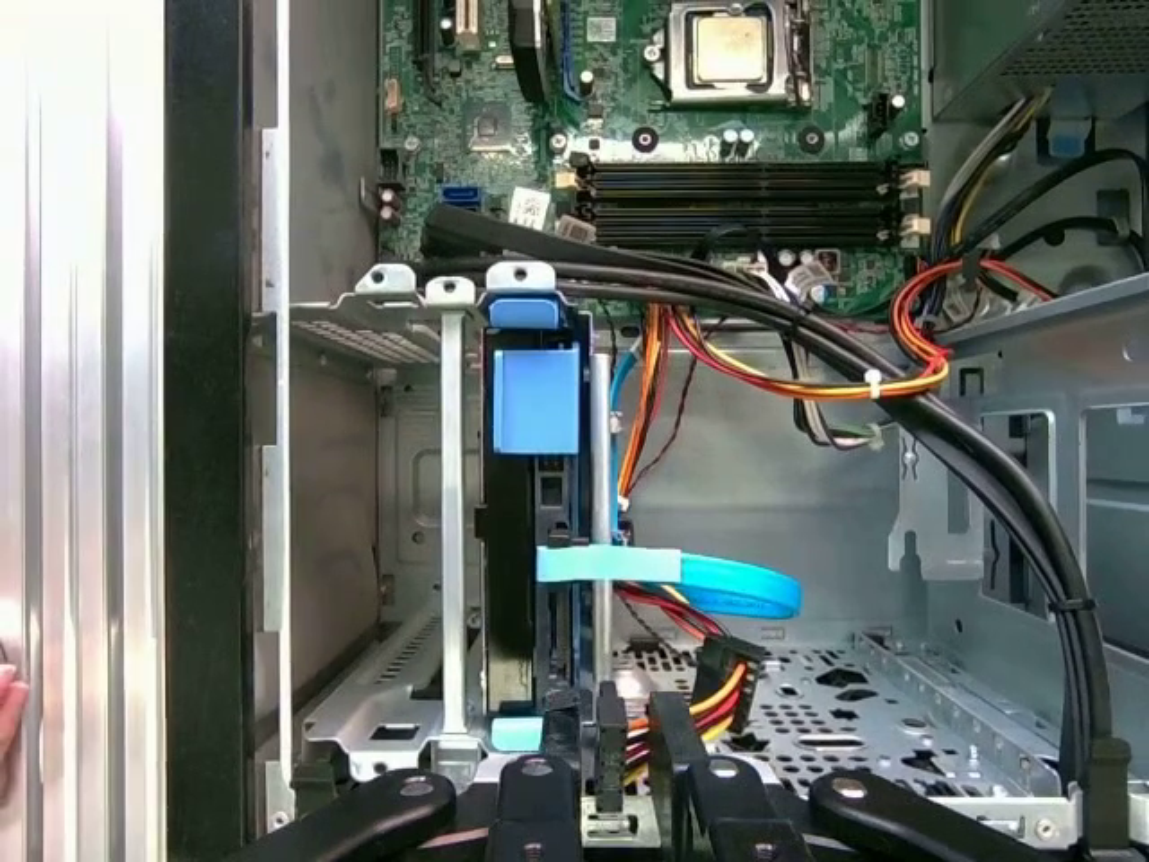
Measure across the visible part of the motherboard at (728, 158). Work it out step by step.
True span ≈ 24.1 cm
Endpoints: (381, 158), (923, 158)
Apparent span = 923 - 381 = 542 px
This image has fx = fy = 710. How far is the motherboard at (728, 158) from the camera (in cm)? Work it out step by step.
Depth = focal length * true span / apparent span = 710 * 24.1 / 542 = 31.6 cm
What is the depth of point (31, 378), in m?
0.339
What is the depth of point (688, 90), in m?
0.314
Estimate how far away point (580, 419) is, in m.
0.185
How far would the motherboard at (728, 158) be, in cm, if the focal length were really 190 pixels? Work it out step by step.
Depth = focal length * true span / apparent span = 190 * 24.1 / 542 = 8.4 cm
